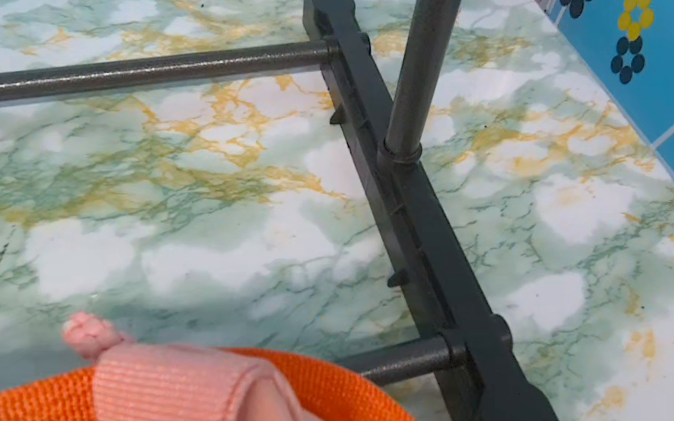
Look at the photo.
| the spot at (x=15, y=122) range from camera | 272mm |
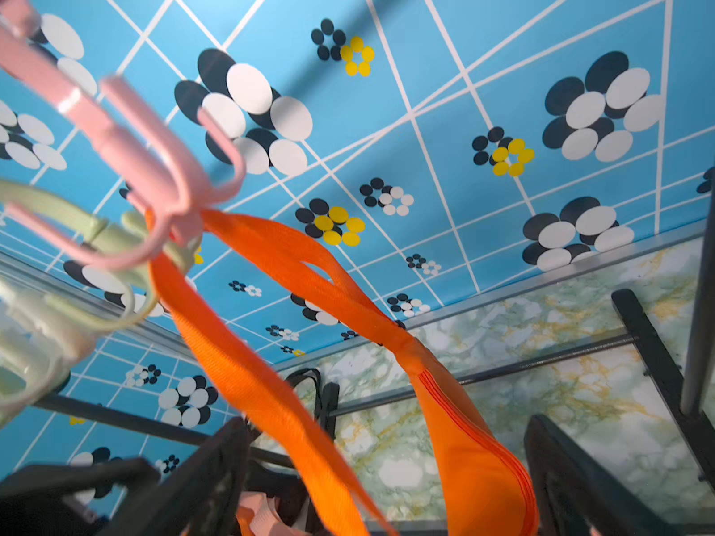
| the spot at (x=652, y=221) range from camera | 437mm |
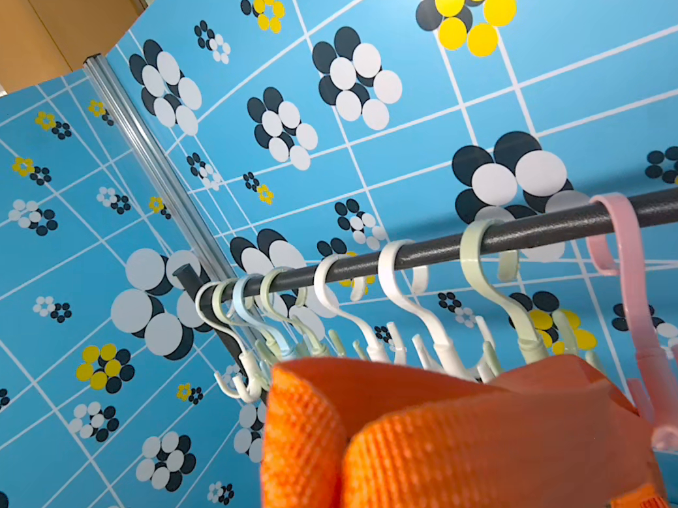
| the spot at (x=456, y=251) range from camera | 278mm |
